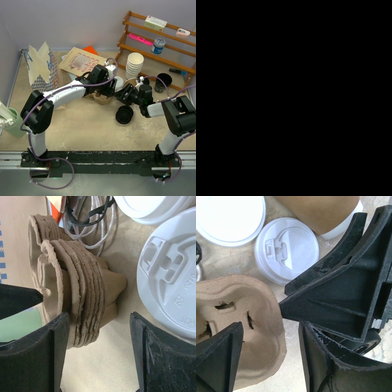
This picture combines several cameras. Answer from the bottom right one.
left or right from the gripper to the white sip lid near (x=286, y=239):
Right.
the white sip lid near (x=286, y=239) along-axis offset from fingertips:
12.3 cm.
